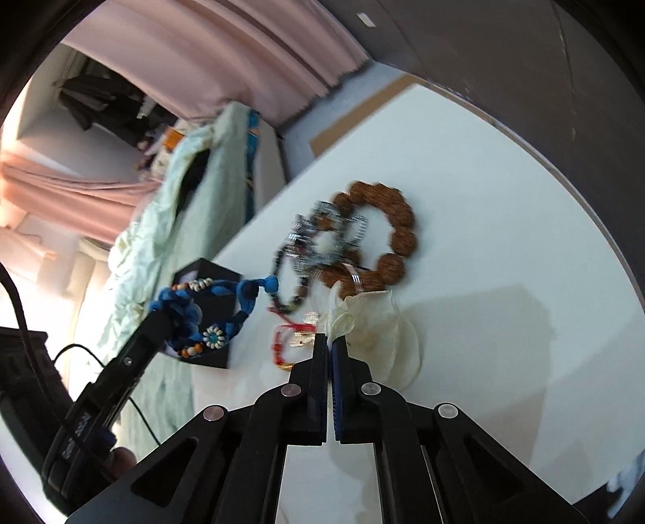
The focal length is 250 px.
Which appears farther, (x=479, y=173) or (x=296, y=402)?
(x=479, y=173)

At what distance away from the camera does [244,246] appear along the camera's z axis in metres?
0.303

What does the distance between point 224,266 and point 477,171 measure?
12.36 inches

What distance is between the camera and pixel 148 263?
2.147 ft

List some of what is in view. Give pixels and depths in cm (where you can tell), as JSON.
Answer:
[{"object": "open black box", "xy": [209, 274]}, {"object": "red cord bracelet", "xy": [279, 342]}, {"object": "brown bead bracelet", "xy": [399, 233]}, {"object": "cream sheer pouch", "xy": [379, 326], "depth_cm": 13.5}]

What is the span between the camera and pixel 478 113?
584 millimetres

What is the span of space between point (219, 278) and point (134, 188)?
6.144 ft

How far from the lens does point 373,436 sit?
0.211ft

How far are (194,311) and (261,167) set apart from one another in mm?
873

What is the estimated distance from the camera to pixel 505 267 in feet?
0.354

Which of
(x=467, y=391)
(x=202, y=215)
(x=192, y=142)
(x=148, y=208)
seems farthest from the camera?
(x=148, y=208)

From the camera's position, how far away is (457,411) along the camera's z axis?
0.062 m

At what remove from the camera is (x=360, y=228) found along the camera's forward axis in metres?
0.187

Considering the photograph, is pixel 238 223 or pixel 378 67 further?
pixel 378 67

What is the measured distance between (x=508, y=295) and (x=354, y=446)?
0.126 meters

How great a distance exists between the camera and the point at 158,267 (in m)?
0.649

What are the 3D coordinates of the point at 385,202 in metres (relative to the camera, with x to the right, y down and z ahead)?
(0.040, -0.050, 0.159)

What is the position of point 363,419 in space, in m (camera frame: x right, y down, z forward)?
(0.012, 0.044, 0.068)
